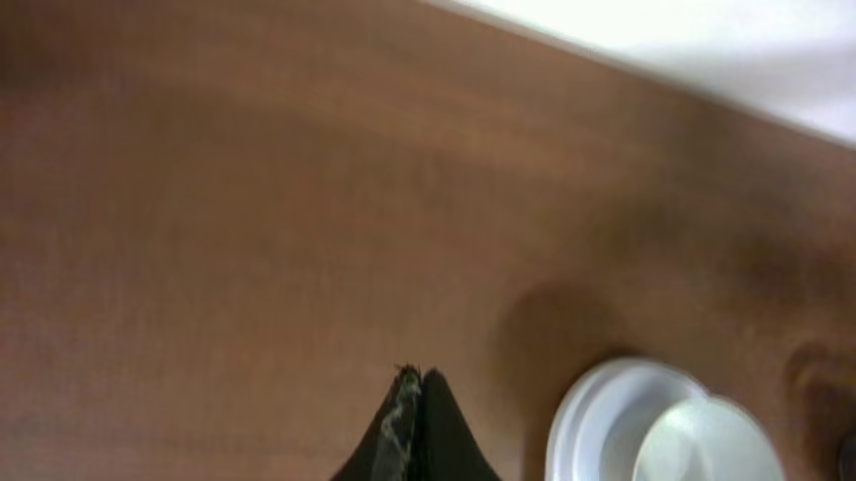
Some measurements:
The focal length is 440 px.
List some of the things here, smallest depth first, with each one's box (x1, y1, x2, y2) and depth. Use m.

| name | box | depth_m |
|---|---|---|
| dark brown object | [0, 0, 856, 481] | 0.307 |
| white cup | [633, 397, 785, 481] | 0.310 |

